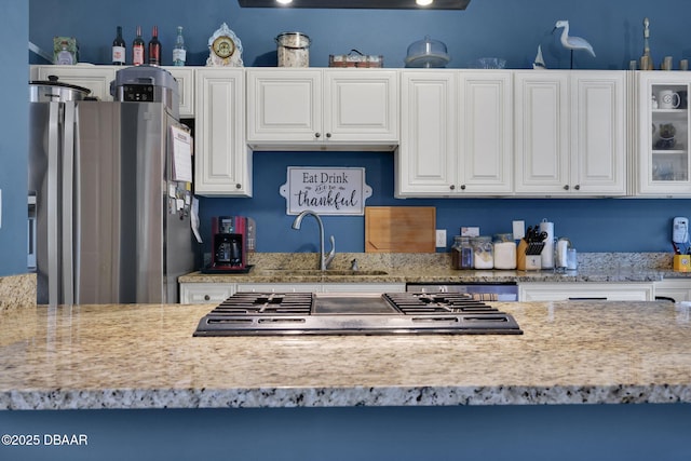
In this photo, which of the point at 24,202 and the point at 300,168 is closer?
the point at 24,202

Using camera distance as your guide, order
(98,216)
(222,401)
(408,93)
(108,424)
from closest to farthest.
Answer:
(222,401) < (108,424) < (98,216) < (408,93)

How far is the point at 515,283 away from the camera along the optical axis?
9.46 feet

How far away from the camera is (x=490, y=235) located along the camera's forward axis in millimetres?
3588

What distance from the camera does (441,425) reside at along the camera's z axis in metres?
0.88

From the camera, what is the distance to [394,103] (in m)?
3.19

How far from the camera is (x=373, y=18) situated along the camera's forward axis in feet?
11.8

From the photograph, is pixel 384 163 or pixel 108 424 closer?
pixel 108 424

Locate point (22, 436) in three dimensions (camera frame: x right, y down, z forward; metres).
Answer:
(-0.53, 0.34, 0.84)

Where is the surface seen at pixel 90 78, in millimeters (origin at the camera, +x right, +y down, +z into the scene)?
(-1553, -926, 3119)

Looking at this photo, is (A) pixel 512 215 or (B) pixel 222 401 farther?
(A) pixel 512 215

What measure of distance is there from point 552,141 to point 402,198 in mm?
1009

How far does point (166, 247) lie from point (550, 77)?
252cm

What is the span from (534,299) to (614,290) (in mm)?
492

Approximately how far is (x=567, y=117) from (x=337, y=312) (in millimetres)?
2591

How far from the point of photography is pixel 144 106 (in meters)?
2.63

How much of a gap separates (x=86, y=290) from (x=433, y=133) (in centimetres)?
215

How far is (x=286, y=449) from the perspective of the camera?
866 mm

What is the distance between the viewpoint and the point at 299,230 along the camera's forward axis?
141 inches

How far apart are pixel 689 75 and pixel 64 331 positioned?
3749 mm

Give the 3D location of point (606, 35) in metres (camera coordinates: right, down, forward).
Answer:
(1.85, -1.38, 3.63)

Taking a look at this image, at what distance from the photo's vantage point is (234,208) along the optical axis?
3.55 meters

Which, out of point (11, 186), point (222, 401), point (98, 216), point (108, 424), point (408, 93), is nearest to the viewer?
point (222, 401)
